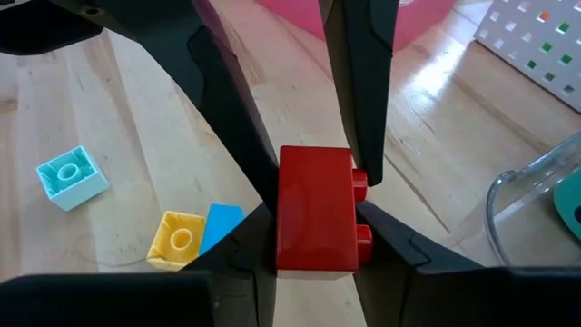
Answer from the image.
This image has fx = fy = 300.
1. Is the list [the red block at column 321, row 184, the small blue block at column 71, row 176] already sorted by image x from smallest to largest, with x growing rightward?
no
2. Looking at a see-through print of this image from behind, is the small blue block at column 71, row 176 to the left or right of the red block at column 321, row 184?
right
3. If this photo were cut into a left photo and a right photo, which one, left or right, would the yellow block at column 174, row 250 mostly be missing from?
right
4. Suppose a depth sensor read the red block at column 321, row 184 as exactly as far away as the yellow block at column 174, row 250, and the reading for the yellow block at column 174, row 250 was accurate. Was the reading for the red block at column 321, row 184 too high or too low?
too high
